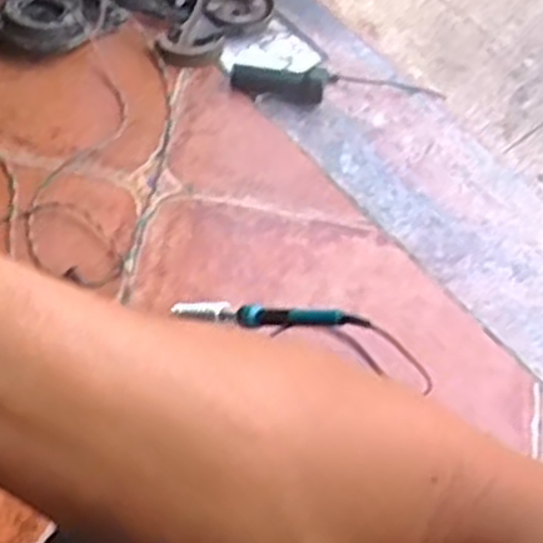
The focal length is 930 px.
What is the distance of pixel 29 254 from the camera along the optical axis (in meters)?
1.086

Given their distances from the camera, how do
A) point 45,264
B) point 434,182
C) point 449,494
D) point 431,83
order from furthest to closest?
1. point 431,83
2. point 434,182
3. point 45,264
4. point 449,494

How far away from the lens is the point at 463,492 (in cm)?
29.3

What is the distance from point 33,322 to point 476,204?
0.995 m

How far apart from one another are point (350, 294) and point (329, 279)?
3.1cm

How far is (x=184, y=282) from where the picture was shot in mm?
1095

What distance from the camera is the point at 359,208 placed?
46.21 inches

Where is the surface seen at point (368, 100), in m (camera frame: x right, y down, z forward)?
(0.126, -0.225, 1.237)

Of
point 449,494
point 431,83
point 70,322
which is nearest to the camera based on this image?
point 70,322

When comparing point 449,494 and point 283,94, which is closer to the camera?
point 449,494

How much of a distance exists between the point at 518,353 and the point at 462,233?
0.545 feet

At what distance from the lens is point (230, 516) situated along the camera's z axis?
0.277m

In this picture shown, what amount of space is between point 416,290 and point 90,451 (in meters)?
0.889

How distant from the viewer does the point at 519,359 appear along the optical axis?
1.102 meters

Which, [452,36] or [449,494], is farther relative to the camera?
[452,36]

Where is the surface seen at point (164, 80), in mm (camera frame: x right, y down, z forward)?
(-143, -254, 1225)

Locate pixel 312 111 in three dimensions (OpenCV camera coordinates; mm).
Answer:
(52, -209, 1224)

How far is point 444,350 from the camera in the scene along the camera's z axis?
1.098 metres

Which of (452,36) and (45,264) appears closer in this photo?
(45,264)

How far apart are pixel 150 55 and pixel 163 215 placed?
244 mm

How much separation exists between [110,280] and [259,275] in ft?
0.582

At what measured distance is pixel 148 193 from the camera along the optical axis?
1149 mm

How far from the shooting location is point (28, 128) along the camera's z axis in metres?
1.170
